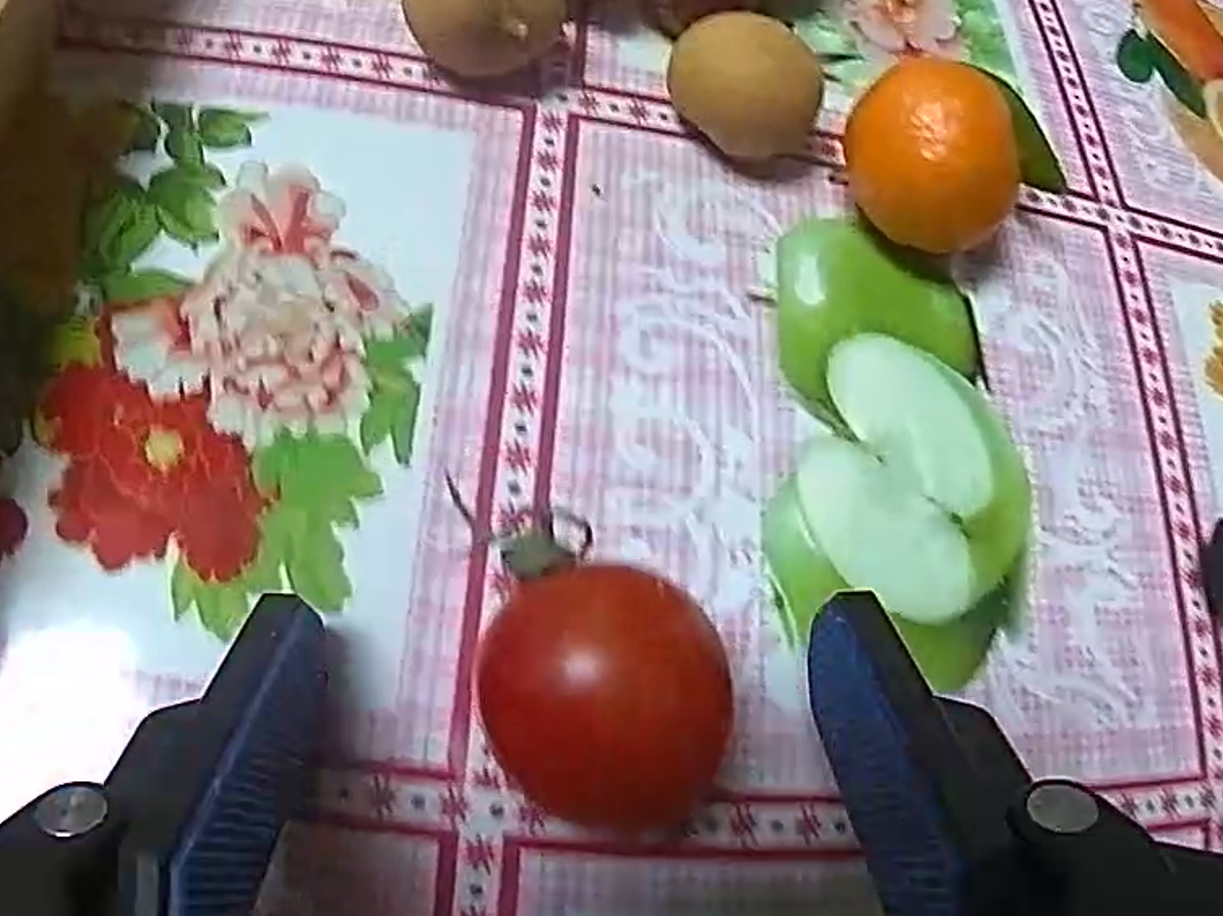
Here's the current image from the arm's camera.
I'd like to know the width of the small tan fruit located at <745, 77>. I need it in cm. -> 2.8
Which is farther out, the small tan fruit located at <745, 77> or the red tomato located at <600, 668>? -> small tan fruit
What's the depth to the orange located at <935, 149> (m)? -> 0.156
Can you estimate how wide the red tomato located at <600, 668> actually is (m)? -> 0.028
